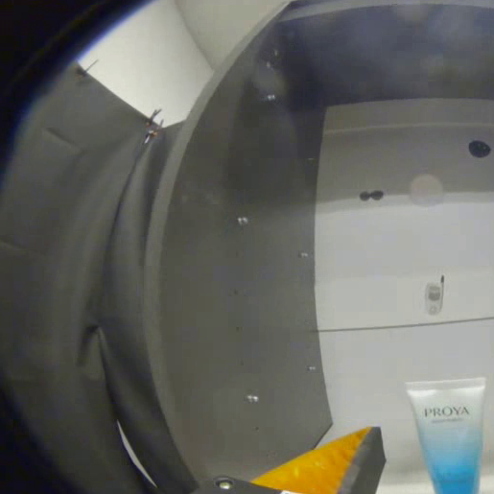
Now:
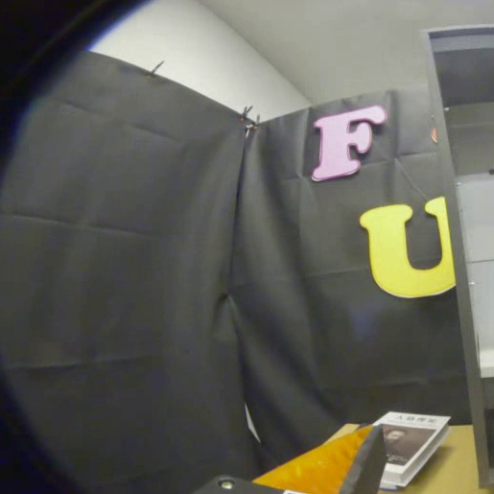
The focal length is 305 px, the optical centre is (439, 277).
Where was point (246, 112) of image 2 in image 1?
[153, 116]
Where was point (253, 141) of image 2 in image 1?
[147, 149]
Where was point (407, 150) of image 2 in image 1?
hidden
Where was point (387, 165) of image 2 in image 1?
hidden
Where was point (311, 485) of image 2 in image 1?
on the gripper
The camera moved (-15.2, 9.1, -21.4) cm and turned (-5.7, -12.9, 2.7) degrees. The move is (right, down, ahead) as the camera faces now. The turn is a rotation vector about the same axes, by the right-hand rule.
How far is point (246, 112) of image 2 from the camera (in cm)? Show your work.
Same point in image 1: (153, 116)
Lens distortion: too large to triangulate
Estimated depth ≈ 102.7 cm
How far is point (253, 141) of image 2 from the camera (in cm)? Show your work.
Same point in image 1: (147, 149)
Lens distortion: too large to triangulate
Estimated depth ≈ 101.6 cm
